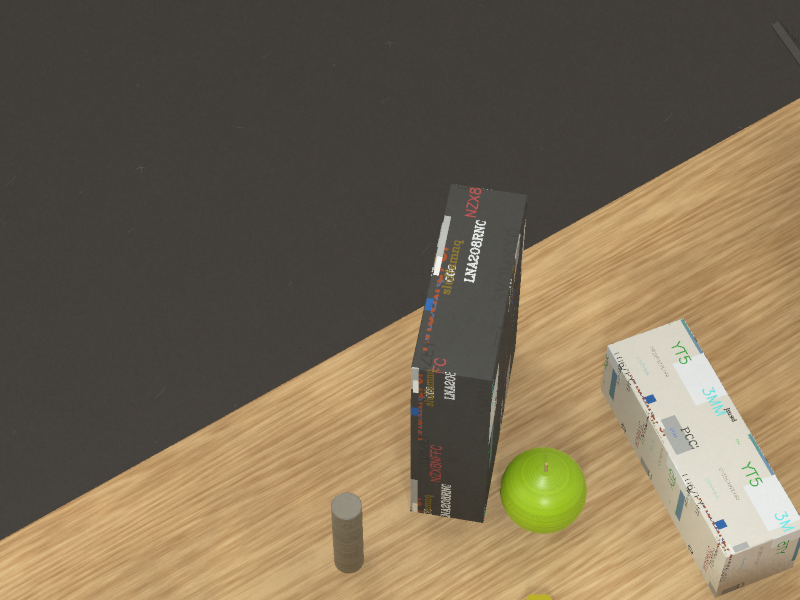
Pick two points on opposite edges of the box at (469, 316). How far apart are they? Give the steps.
Actual size: about 26.4 cm
Edge pixels: (434, 514), (493, 190)
Size in pixels = sqrt((493 - 434)^2 + (514 - 190)^2) = 329 px
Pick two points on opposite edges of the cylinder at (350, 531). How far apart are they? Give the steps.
Actual size: about 2.2 cm
Edge pixels: (332, 533), (362, 531)
Size in pixels = sqrt((362 - 332)^2 + (533 - 531)^2) = 30 px
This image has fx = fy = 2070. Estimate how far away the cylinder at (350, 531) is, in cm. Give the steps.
Distance from the camera = focal length * actual size / size in pixels = 2070 * 2.2 / 30 = 151.8 cm
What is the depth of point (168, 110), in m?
2.750
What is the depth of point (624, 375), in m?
1.615
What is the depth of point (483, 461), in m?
1.538
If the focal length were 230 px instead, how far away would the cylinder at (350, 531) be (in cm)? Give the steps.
Distance from the camera = focal length * actual size / size in pixels = 230 * 2.2 / 30 = 16.9 cm
